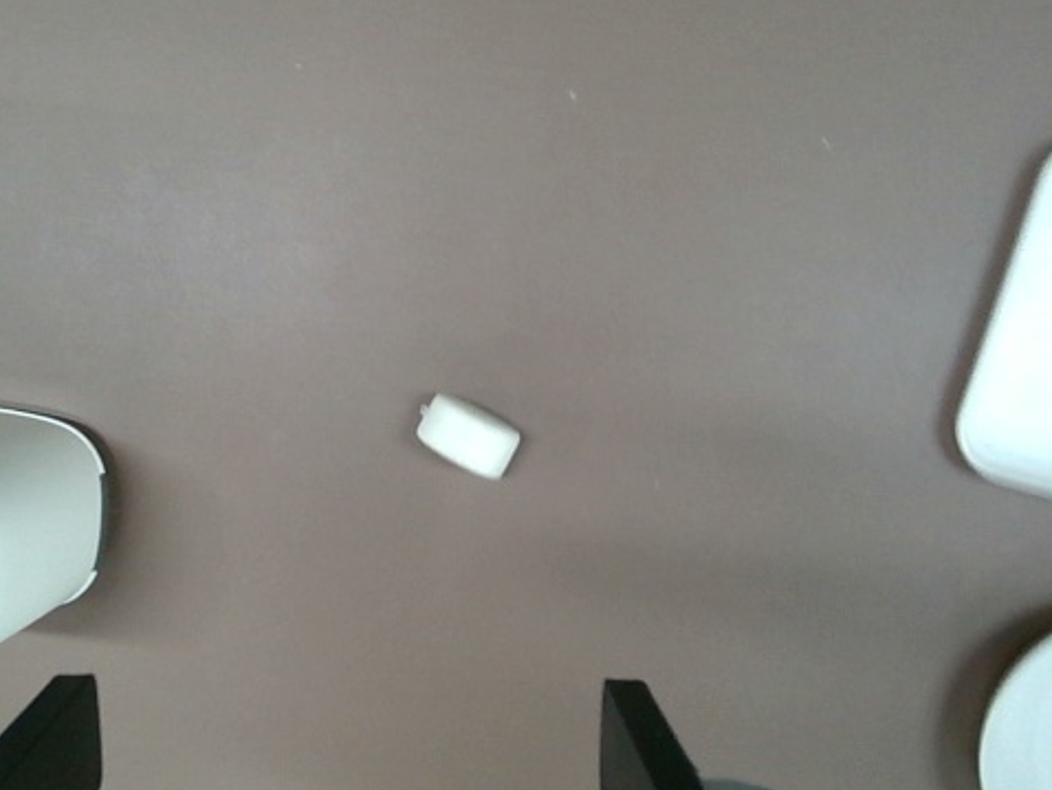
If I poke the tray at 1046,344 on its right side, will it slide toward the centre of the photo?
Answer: yes
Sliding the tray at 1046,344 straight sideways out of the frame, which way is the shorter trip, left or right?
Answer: right
